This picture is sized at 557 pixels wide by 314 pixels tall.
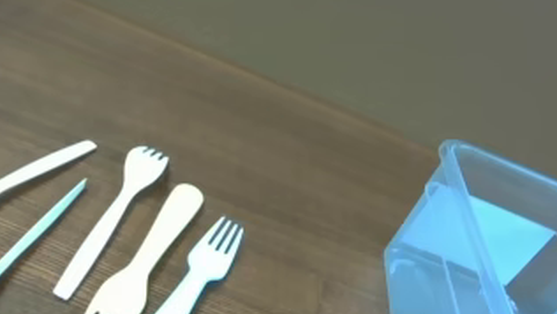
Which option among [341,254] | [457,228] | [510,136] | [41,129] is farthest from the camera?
[510,136]

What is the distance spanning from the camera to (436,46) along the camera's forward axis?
0.608 metres

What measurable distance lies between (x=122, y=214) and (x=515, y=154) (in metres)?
0.462

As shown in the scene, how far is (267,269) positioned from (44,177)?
15.9 cm

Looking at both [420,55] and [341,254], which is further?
[420,55]

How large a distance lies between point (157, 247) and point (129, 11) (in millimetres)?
351

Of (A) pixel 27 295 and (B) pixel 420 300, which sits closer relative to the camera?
(A) pixel 27 295

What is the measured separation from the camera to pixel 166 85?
52.9 centimetres

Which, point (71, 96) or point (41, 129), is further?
point (71, 96)

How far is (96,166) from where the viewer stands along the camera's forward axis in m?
0.389

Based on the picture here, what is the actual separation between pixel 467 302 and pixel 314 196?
0.191 m

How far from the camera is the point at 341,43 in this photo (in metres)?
0.612

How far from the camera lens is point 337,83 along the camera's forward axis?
0.635 m

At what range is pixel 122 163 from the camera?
15.98 inches

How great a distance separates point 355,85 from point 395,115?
56 mm

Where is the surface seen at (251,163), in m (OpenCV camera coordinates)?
(-0.024, 0.005, 0.481)

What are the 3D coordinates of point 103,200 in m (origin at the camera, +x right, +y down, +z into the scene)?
(-0.116, 0.028, 0.364)

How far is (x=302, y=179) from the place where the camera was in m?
0.495

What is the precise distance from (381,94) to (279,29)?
0.129 meters

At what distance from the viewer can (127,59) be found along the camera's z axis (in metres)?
0.540

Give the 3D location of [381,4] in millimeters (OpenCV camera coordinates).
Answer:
(97, -149, 590)

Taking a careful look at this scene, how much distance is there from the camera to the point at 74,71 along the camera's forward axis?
480 mm

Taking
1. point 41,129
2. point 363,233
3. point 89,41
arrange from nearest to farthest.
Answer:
point 41,129
point 363,233
point 89,41
